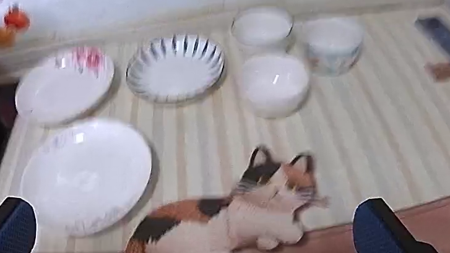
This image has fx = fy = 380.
Q: Can the hand, opened 26 centimetres, get around the plain white bowl at <274, 82>?
A: yes
Q: Find the depth of the plain white bowl at <274, 82>. I need it in centimetres.
A: I'd estimate 64.5 centimetres.
